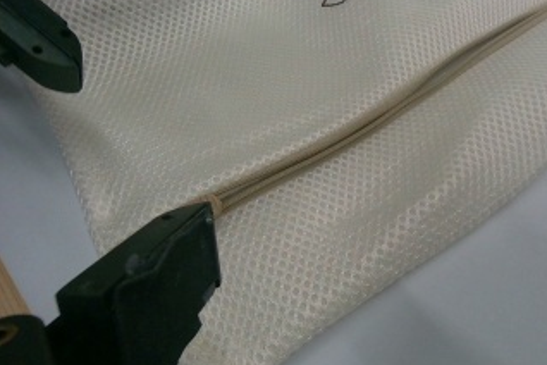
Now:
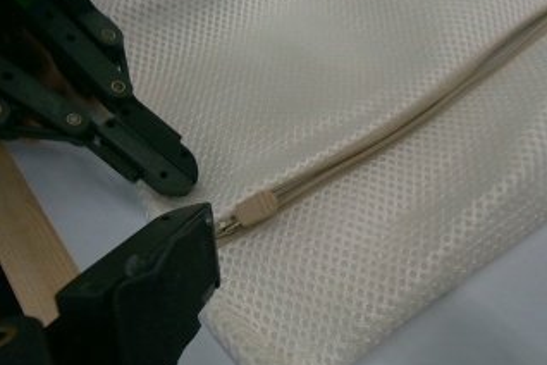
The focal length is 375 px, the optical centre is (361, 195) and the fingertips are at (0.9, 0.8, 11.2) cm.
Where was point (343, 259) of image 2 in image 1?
[281, 259]
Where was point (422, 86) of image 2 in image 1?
[368, 100]
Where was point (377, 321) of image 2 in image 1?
[310, 318]
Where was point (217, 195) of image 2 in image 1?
[158, 193]
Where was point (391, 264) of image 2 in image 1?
[327, 265]
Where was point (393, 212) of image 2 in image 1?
[333, 216]
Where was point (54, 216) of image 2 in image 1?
out of view
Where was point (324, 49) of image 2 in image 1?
[278, 59]
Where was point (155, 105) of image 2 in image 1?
[103, 103]
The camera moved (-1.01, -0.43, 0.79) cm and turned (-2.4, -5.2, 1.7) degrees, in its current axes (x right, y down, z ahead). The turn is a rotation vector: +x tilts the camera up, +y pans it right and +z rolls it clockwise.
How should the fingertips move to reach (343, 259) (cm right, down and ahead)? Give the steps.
In image 1: (281, 259)
Lens distortion: small
Corrected for the turn = (281, 259) rotated by (2.4, 5.2, -1.7) degrees = (318, 244)
Disparity in x = 318 - 343 = -25 px
Pixels from centre = 318 - 361 = -43 px
Depth = (focal length · move right - pixels from centre · move ahead) / disparity = (375 · (-1.01) - (-43) · 0.79) / (-25) = (-378.75 - (-33.97)) / (-25) = -344.78 / (-25) = 13.8 cm
Right of the camera = (x - centre x) · depth / focal length = (343 - 361) · 13.8 / 375 = -0.7 cm
Down from the camera = (y - centre y) · depth / focal length = (259 - 195) · 13.8 / 375 = 2.4 cm
From the fingertips = (right, down, depth) - fingertips = (-0.7, 2.4, 13.8) - (0.9, 0.8, 11.2) = (-1.6, 1.6, 2.6) cm
Would closing now pinch that exact spot? no
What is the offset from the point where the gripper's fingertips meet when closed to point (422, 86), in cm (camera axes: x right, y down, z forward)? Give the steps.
In image 1: (368, 100)
Lens distortion: small
Corrected for the turn = (368, 100) rotated by (2.4, 5.2, -1.7) degrees = (399, 82)
Disparity in x = 399 - 422 = -23 px
Pixels from centre = 399 - 361 = 38 px
Depth = (focal length · move right - pixels from centre · move ahead) / disparity = (375 · (-1.01) - 38 · 0.79) / (-23) = (-378.75 - 30.02) / (-23) = -408.77 / (-23) = 17.8 cm
Right of the camera = (x - centre x) · depth / focal length = (422 - 361) · 17.8 / 375 = 2.9 cm
Down from the camera = (y - centre y) · depth / focal length = (86 - 195) · 17.8 / 375 = -5.2 cm
From the fingertips = (right, down, depth) - fingertips = (2.9, -5.2, 17.8) - (0.9, 0.8, 11.2) = (2.0, -6.0, 6.6) cm
Would closing now pinch that exact spot? no
